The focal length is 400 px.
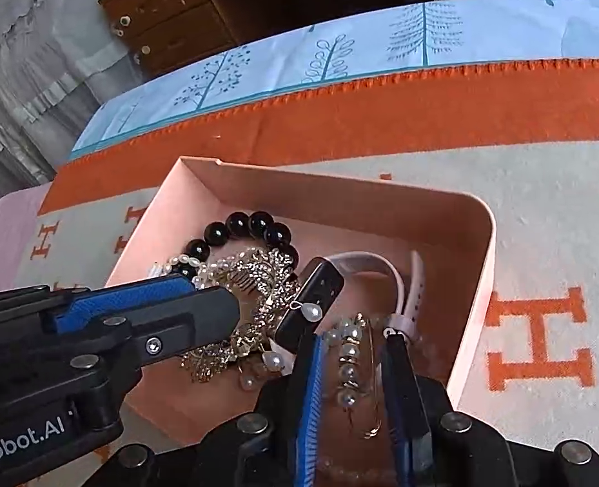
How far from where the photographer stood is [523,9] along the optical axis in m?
0.250

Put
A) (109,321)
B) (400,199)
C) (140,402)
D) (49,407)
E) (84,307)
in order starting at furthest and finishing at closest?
(140,402) → (400,199) → (84,307) → (109,321) → (49,407)

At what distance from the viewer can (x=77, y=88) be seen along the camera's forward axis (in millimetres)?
1138

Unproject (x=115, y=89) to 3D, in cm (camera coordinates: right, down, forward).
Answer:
(-63.2, -51.1, 116.7)

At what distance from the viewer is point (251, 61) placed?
0.359 meters

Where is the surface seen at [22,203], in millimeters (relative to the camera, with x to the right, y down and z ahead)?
(-689, -100, 800)

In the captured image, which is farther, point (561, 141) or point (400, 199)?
point (561, 141)

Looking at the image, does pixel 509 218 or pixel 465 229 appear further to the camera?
pixel 509 218

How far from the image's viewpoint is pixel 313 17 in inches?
38.90

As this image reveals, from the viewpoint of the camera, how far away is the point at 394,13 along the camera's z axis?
31.0cm

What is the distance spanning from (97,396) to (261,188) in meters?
0.146

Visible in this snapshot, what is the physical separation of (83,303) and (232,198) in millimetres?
116

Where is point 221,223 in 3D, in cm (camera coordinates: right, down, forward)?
(-4.6, -1.2, 23.1)

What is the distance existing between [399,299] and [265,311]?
5.9 centimetres

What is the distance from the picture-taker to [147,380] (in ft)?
0.663

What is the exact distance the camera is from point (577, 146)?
0.565 ft

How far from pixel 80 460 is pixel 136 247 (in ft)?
0.502

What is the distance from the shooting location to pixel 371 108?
248mm

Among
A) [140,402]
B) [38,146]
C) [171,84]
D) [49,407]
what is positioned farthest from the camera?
[38,146]

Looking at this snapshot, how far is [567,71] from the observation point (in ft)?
0.653

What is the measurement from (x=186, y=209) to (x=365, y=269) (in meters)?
0.116

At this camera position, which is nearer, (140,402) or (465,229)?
(465,229)

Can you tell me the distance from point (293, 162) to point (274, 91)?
0.095 meters
